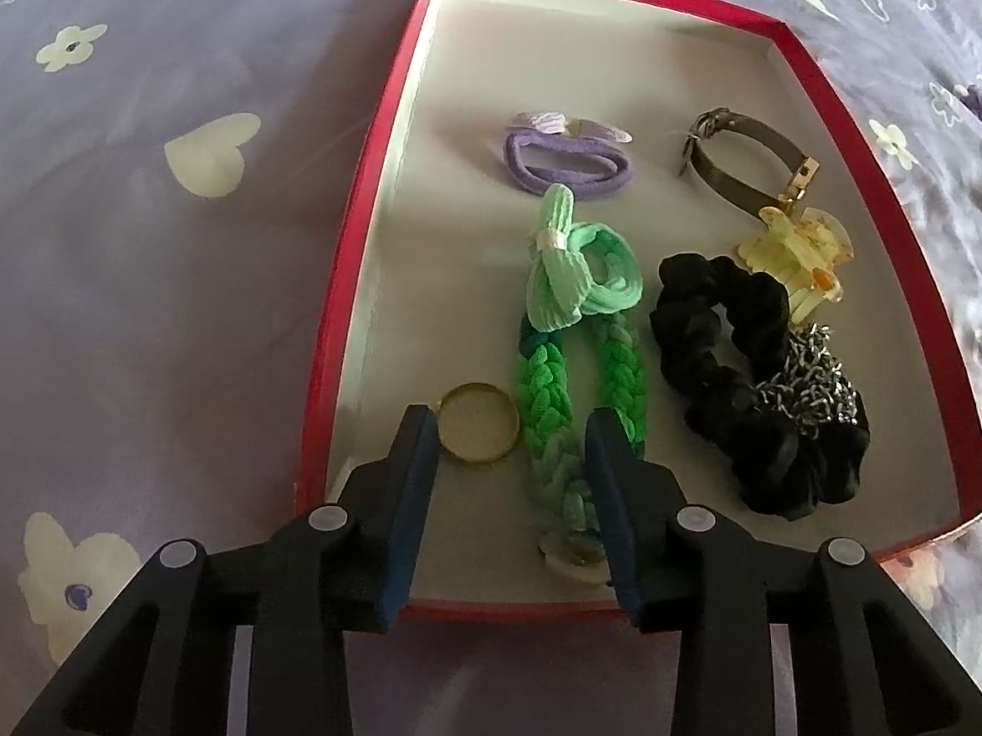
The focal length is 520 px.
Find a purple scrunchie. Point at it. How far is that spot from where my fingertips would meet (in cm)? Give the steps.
Where the fingertips would meet: pixel (509, 426), depth: about 13.1 cm
Purple scrunchie: pixel (611, 169), depth: about 18.8 cm
Ahead = object depth - fingertip depth = 18.8 - 13.1 = 5.7 cm
Right of the fingertips: about 3.8 cm
Down from the fingertips: about -8.1 cm
Total distance = sqrt(ahead^2 + right^2 + down^2) = sqrt(5.7^2 + 3.8^2 + (-8.1)^2) = 10.6 cm
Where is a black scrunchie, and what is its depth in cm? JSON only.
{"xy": [787, 471], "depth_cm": 11.7}
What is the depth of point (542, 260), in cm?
13.8
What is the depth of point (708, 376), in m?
0.132
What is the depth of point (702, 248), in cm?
17.9
